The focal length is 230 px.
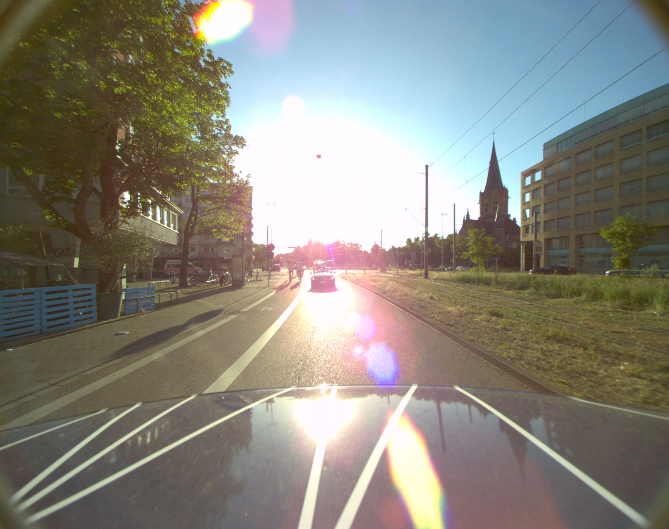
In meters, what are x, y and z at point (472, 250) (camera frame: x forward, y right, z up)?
(22.03, 12.81, 1.54)

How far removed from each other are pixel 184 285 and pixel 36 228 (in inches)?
362

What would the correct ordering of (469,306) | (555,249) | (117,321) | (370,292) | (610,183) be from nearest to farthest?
(117,321), (469,306), (370,292), (610,183), (555,249)

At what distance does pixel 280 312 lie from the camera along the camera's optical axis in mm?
8633

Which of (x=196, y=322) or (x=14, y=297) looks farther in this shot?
(x=196, y=322)

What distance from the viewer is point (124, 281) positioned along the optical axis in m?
7.13

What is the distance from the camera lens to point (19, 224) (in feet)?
45.1

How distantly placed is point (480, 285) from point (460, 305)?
8.92m

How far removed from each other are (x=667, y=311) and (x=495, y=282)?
7918 mm

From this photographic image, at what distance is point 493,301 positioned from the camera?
9.55 meters

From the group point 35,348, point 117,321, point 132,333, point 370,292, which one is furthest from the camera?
point 370,292

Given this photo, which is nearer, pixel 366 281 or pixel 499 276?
pixel 499 276

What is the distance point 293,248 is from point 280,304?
52.5 meters

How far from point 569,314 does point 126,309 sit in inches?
589

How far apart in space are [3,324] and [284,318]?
5.77 m

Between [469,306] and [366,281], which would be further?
[366,281]

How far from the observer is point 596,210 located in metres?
38.0

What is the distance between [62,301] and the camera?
552 centimetres

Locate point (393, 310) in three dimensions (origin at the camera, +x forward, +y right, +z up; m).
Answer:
(8.18, 2.02, -1.52)

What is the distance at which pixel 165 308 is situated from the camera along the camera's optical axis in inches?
362

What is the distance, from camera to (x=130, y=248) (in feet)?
23.0

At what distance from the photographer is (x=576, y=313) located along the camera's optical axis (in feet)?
24.2

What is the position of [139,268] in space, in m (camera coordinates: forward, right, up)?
(7.31, -6.10, -0.04)
